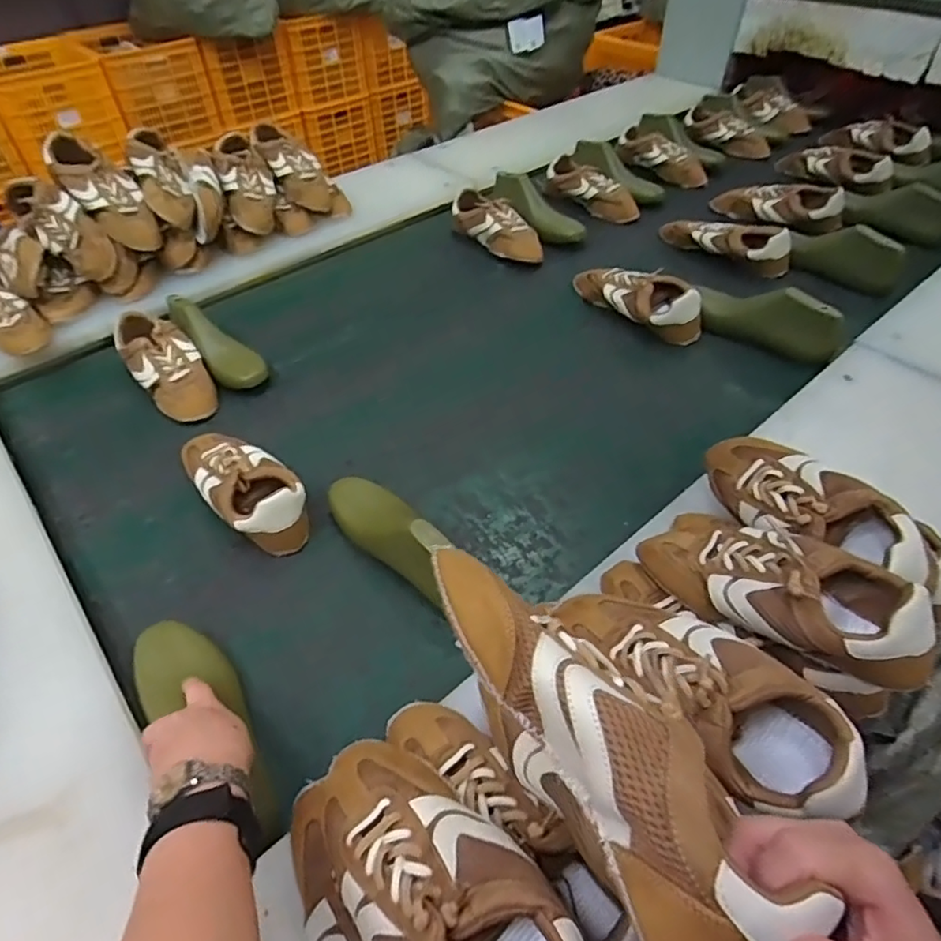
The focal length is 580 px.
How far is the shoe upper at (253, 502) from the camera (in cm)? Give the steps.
Opposite edges: (183, 445), (309, 536)
Physical span ≈ 19.2 cm
Apparent span = √((309 - 183)² + (536 - 445)²) = 155 px
Distance from the camera = focal length · physical span / apparent span = 580 · 19.2 / 155 = 71.8 cm
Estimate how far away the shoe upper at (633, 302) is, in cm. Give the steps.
Opposite edges: (578, 274), (700, 336)
Physical span ≈ 23.3 cm
Apparent span = √((700 - 578)² + (336 - 274)²) = 137 px
Distance from the camera = focal length · physical span / apparent span = 580 · 23.3 / 137 = 98.6 cm
